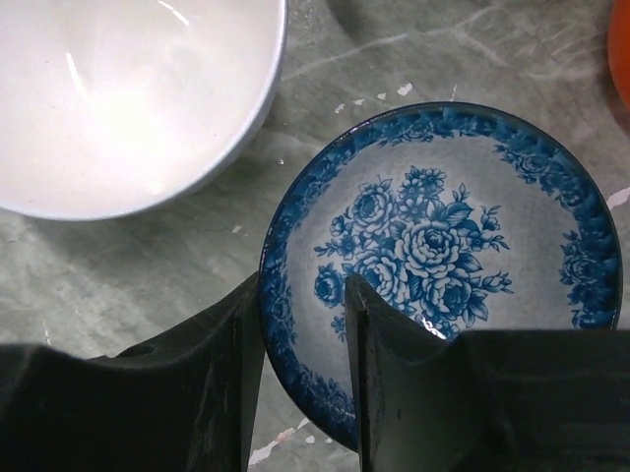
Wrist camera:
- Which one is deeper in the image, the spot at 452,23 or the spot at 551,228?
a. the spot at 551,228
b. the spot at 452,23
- b. the spot at 452,23
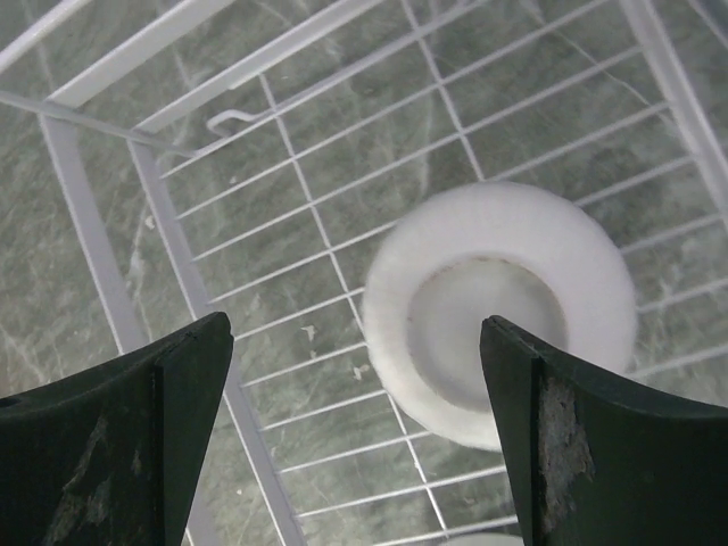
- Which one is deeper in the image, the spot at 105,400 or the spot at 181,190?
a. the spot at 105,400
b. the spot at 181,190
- b. the spot at 181,190
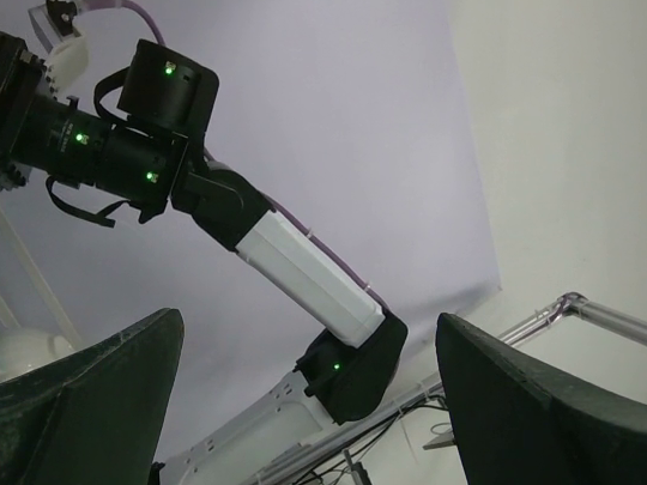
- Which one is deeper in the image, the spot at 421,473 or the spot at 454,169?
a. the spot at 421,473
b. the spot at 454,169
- a. the spot at 421,473
